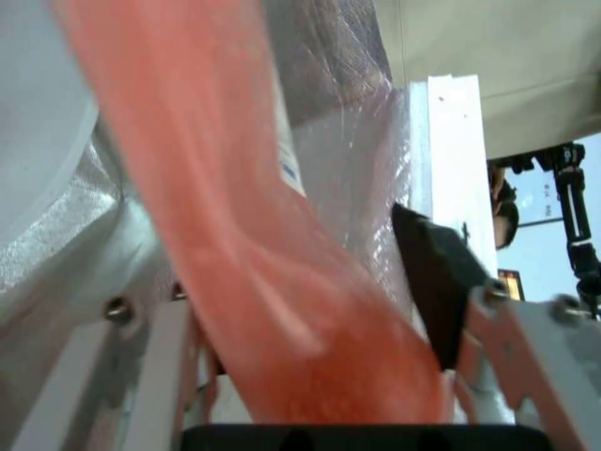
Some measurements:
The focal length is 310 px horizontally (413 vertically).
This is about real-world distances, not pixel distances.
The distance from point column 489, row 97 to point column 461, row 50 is 86 millimetres.
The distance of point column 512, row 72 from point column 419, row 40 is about 174 millimetres.
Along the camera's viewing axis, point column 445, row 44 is 587 millimetres out.
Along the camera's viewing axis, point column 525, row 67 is 530 millimetres out.
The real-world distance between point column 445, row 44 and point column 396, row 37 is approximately 95 millimetres.
